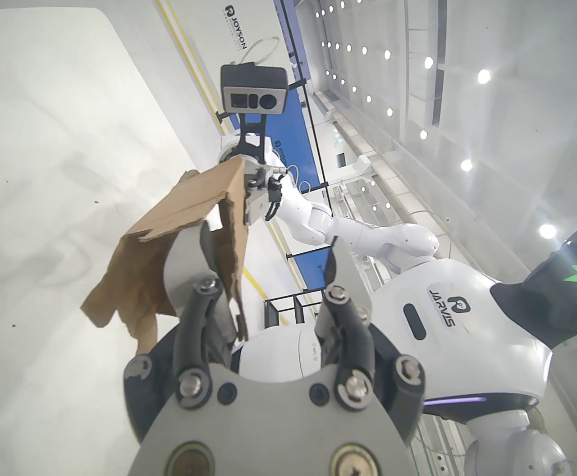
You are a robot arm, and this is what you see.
Is pixel (403, 261) further back in the scene than pixel (186, 110)? Yes or no? No.
Camera distance of pixel (366, 204) (cm)? Tell me briefly. Measured from the camera, pixel (366, 204) is 601 centimetres away.
I want to know how far pixel (225, 390) is from the camera. Measure in cm. Tell me briefly. The z-distance from the camera to pixel (225, 390) is 6 centimetres.
Between pixel (80, 56) and pixel (191, 34), how much farther out is the latter (cm)? Tell me briefly. Pixel (191, 34) is farther from the camera than pixel (80, 56) by 182 centimetres.
